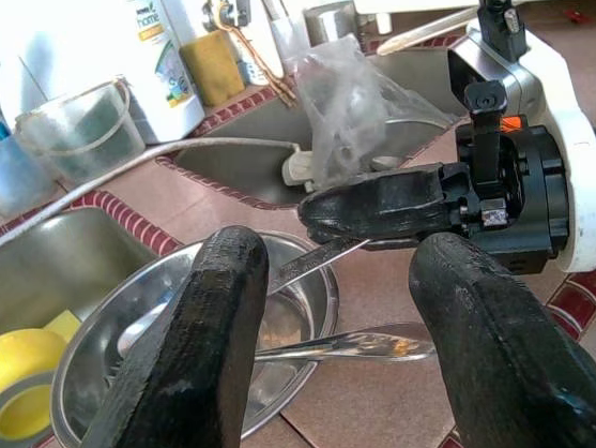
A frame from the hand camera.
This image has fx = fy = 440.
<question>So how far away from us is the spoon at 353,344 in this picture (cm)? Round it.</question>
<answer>Somewhere near 19cm.</answer>
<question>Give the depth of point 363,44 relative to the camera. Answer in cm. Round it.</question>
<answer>It's 68cm away.</answer>
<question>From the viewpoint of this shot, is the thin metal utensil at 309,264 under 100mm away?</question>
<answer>no</answer>
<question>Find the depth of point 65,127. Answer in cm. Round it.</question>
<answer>Its depth is about 44cm.</answer>
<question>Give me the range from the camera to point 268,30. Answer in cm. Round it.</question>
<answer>It's 60cm away.</answer>
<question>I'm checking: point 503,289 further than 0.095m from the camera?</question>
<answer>no</answer>
